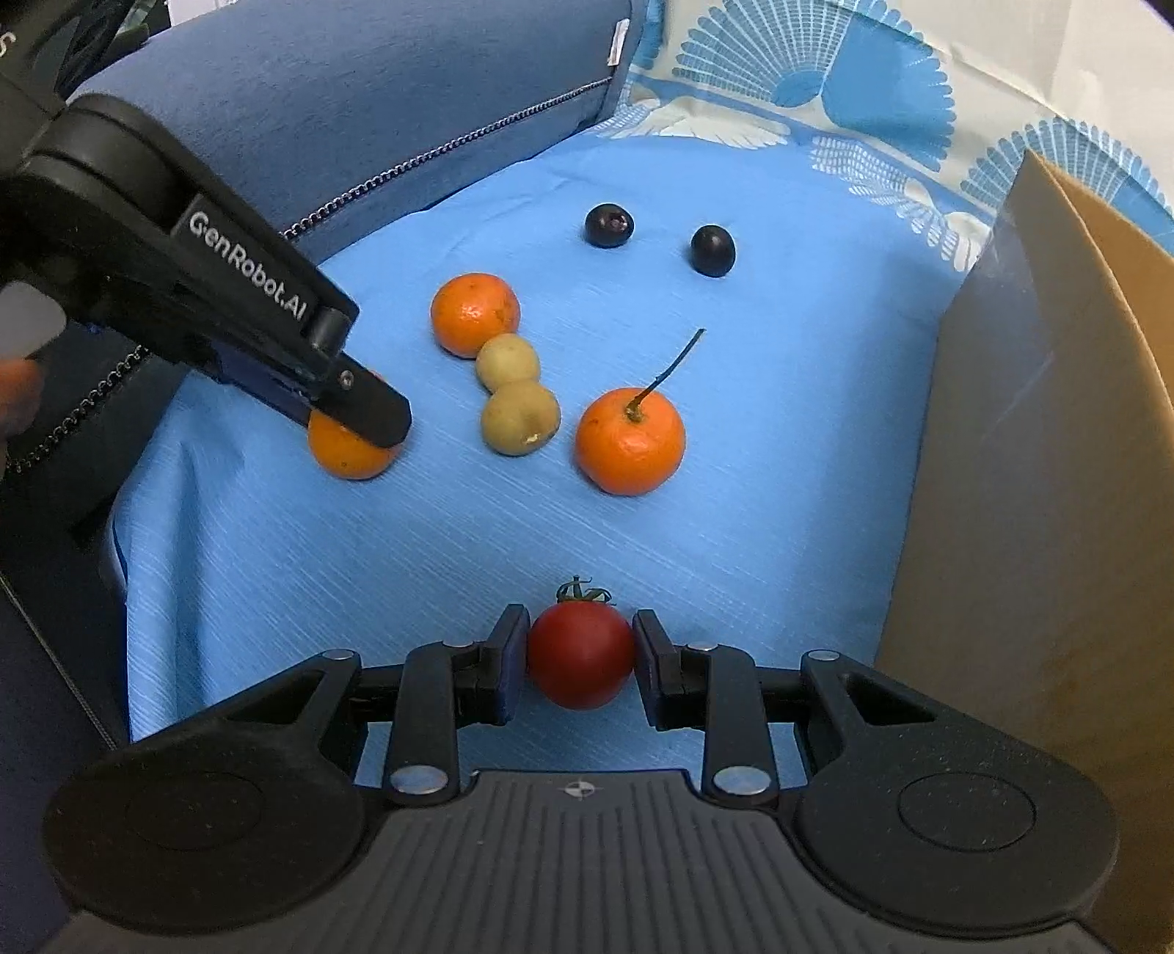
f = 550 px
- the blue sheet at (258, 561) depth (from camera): 0.173 m
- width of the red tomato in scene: 0.028 m
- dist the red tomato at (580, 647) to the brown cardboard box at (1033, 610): 0.112 m
